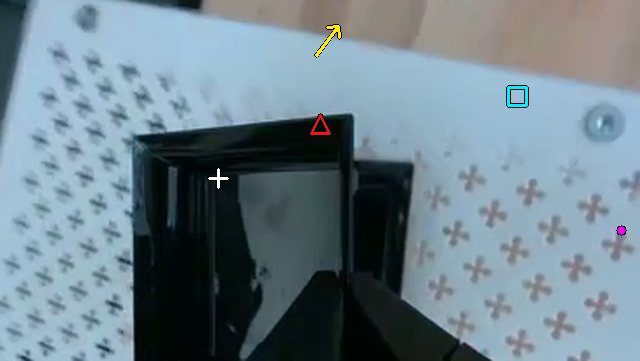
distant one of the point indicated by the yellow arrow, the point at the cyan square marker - The point indicated by the yellow arrow
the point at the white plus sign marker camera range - 0.152 metres
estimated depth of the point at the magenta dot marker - 0.146 metres
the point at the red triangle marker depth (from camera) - 0.122 metres
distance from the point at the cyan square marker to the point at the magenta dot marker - 0.044 metres
